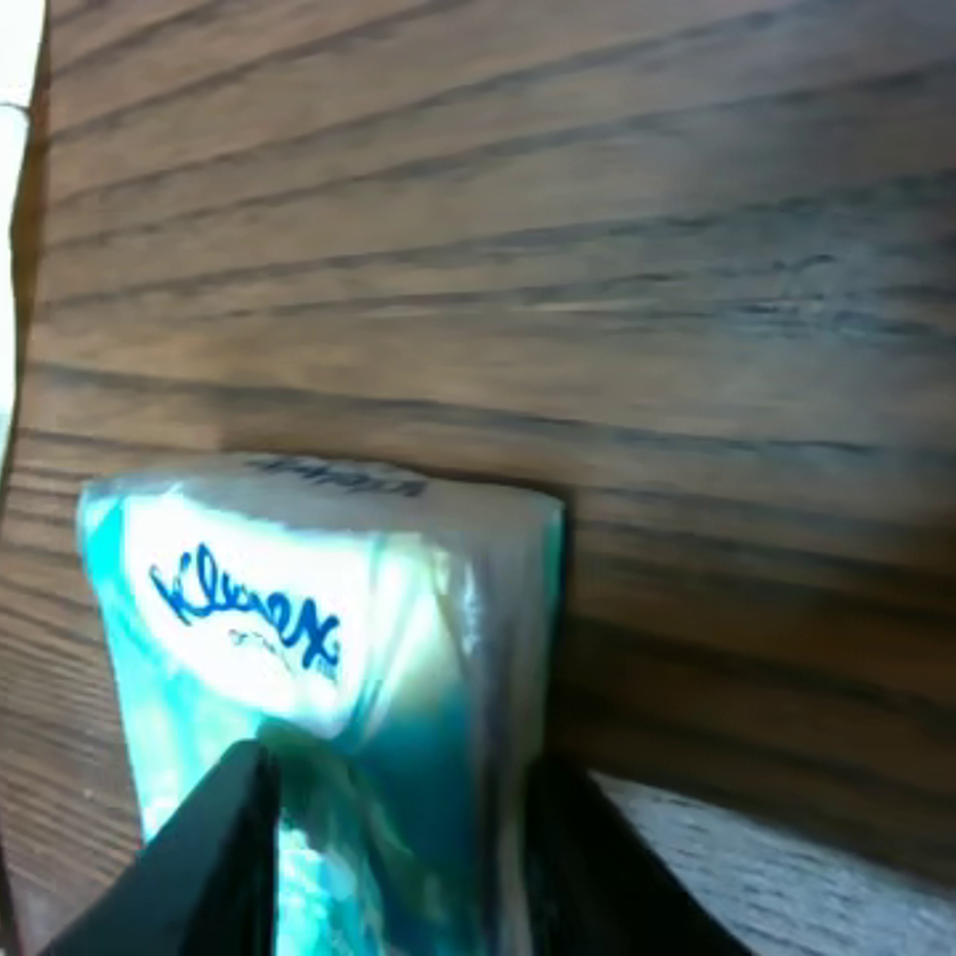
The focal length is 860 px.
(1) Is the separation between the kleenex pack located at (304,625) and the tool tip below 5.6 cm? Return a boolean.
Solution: True
